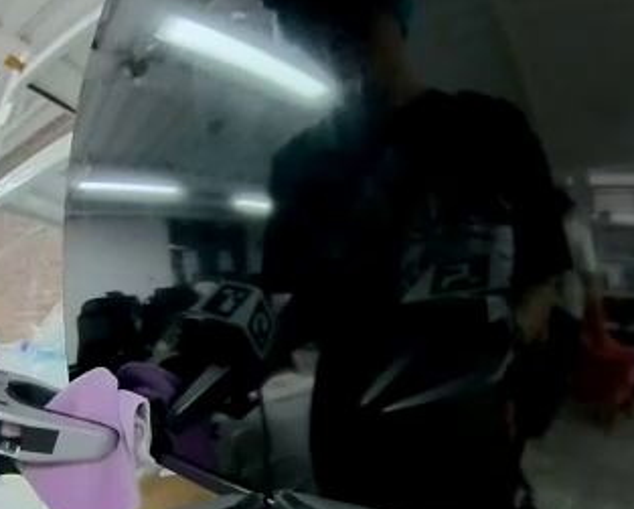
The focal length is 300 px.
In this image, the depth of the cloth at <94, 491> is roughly 14.4 cm.
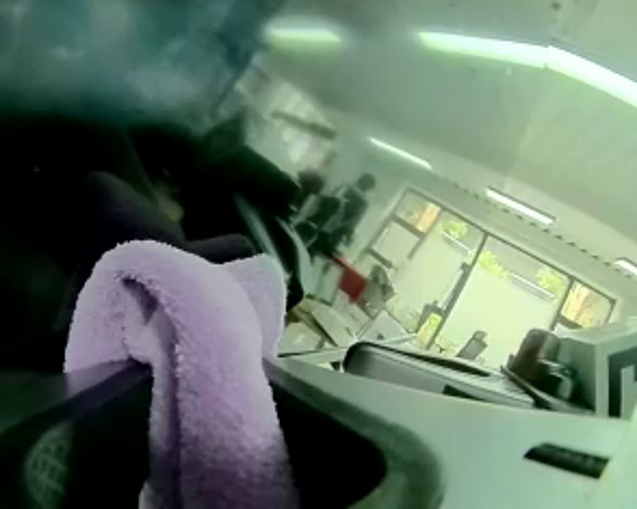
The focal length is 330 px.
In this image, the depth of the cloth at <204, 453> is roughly 6.9 cm.
